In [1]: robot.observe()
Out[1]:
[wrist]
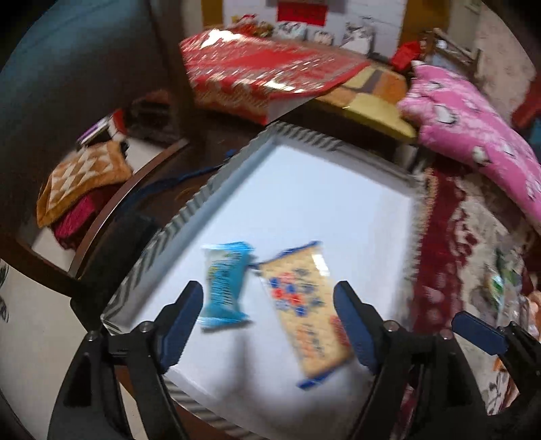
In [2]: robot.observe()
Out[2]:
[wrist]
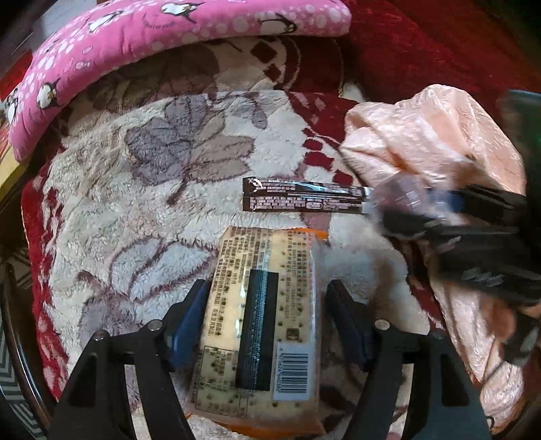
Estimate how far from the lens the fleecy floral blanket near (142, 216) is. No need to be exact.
Approx. 136 millimetres.

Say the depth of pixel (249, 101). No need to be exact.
Approx. 201 millimetres.

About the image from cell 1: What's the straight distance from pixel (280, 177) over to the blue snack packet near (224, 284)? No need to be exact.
Approx. 158 millimetres.

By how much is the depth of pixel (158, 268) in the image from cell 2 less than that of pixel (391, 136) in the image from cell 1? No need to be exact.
246 millimetres.

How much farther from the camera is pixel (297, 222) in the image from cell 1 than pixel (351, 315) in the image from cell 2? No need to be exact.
145 millimetres.

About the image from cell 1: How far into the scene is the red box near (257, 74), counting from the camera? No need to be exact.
Approx. 465 millimetres.

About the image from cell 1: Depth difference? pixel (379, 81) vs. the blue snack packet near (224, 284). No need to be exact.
Approx. 379 millimetres.

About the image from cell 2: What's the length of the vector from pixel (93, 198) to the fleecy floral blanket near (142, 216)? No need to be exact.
Approx. 56 millimetres.

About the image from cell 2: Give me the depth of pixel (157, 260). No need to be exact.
Approx. 123 millimetres.

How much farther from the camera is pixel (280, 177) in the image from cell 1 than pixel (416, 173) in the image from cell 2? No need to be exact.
114 millimetres.

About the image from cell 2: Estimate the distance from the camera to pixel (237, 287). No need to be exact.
Approx. 98 millimetres.

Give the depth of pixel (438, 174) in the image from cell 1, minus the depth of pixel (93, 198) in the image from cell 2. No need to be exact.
186 millimetres.

